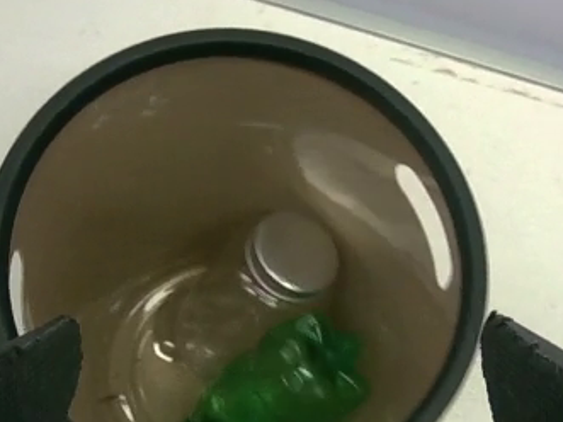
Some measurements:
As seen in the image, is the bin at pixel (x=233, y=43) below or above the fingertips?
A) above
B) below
A)
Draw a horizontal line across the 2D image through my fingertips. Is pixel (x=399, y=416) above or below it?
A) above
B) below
B)
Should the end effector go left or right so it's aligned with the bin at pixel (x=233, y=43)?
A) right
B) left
B)
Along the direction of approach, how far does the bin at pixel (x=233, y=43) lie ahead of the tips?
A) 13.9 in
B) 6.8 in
B)
